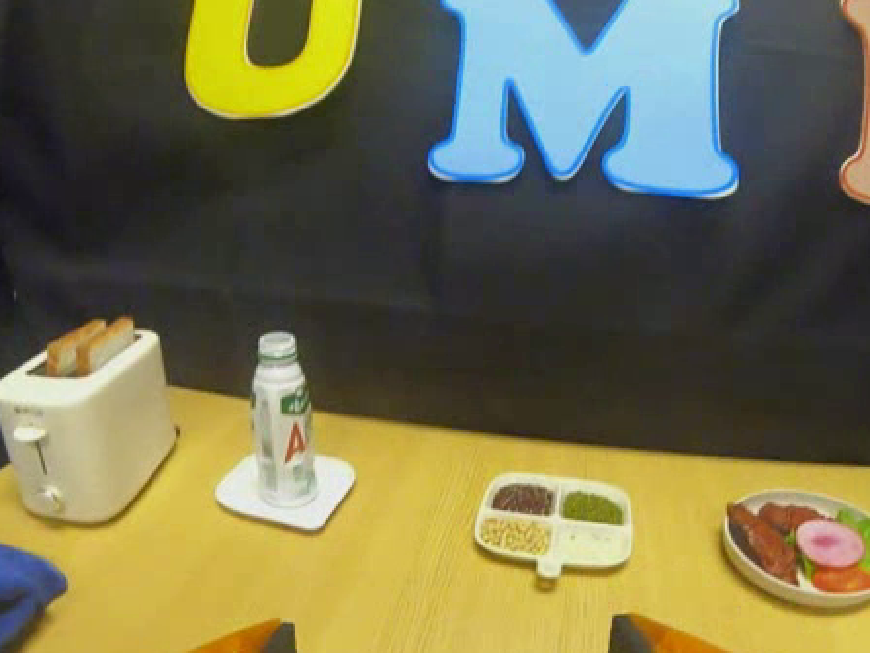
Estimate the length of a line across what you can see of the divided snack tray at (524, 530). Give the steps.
Physical span ≈ 16.0 cm
Edge pixels: (476, 517), (631, 539)
Apparent span = √((631 − 476)² + (539 − 517)²) = 157 px
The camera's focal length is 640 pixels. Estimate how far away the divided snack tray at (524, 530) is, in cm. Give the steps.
Distance from the camera = focal length × physical span / apparent span = 640 × 16.0 / 157 = 65.2 cm
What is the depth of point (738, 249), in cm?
68.3
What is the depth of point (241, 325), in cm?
87.0
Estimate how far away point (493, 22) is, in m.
0.636
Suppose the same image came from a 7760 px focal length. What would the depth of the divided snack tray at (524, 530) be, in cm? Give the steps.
Distance from the camera = focal length × physical span / apparent span = 7760 × 16.0 / 157 = 790.8 cm
